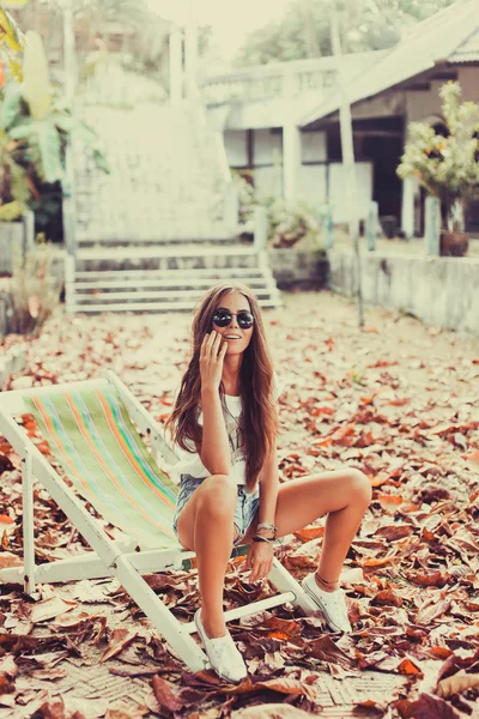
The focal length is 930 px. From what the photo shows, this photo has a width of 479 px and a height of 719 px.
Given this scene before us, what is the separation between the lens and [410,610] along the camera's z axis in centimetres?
281

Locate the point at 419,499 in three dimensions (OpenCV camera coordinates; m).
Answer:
(0.74, 0.57, 3.82)

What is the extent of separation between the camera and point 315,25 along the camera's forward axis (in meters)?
13.1

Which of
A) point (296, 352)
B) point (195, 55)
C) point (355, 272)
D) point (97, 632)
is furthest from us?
point (195, 55)

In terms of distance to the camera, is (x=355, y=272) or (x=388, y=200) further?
(x=388, y=200)

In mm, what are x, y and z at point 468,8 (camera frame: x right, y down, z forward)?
(2460, -3758, 9945)

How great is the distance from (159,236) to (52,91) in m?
2.81

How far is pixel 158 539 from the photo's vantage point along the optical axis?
2648 millimetres

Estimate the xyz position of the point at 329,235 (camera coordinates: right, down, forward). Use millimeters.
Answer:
(1233, -1690, 12641)

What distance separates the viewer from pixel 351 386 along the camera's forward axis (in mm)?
6344

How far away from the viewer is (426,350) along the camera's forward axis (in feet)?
26.4

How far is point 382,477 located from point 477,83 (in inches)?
313

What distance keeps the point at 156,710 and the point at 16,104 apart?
11.9 m

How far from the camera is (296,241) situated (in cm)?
1292

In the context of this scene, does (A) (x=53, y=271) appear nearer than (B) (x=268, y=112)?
Yes

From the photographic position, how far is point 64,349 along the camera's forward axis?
315 inches

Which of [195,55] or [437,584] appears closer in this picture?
[437,584]

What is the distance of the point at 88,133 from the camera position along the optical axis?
44.0 feet

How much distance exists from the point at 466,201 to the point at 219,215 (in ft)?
18.4

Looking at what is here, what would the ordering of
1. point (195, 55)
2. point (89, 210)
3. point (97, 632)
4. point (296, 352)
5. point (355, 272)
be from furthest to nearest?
point (195, 55) > point (89, 210) > point (355, 272) > point (296, 352) > point (97, 632)

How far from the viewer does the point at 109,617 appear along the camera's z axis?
9.12 feet

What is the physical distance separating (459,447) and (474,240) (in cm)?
565

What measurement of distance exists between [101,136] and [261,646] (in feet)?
48.8
